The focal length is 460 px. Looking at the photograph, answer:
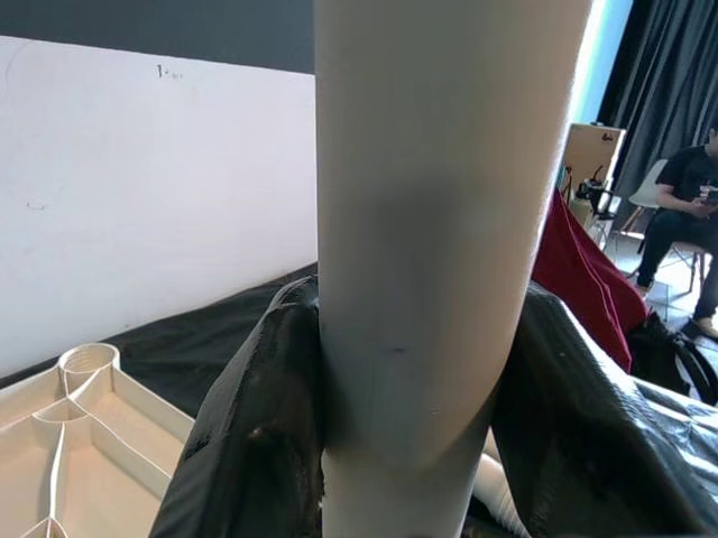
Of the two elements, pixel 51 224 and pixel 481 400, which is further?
pixel 51 224

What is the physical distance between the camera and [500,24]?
1.96 inches

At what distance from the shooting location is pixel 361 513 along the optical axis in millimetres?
83

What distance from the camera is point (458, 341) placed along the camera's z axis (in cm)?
6.2

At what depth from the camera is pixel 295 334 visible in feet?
0.23

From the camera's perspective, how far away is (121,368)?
0.53 meters

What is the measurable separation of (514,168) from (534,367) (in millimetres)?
28

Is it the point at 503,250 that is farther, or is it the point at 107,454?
the point at 107,454

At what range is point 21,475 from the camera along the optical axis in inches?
14.55

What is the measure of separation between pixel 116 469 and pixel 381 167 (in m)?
0.43

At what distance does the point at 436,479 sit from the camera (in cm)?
7.7

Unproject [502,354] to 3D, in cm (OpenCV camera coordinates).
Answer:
(2.0, 1.3, 6.7)

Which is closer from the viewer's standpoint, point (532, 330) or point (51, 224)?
point (532, 330)

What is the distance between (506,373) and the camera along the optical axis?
72mm

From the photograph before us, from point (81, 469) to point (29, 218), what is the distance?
263 millimetres

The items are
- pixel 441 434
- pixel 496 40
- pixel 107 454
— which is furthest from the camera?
pixel 107 454

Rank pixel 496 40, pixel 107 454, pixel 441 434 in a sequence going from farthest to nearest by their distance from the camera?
pixel 107 454
pixel 441 434
pixel 496 40

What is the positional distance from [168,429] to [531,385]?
43.8 centimetres

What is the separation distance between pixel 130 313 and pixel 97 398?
186 mm

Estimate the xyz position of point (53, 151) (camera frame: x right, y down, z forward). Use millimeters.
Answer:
(-320, -117, 477)

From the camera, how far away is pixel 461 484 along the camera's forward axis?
0.266 feet

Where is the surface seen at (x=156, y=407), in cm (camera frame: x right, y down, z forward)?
(-19.7, 13.6, 44.0)
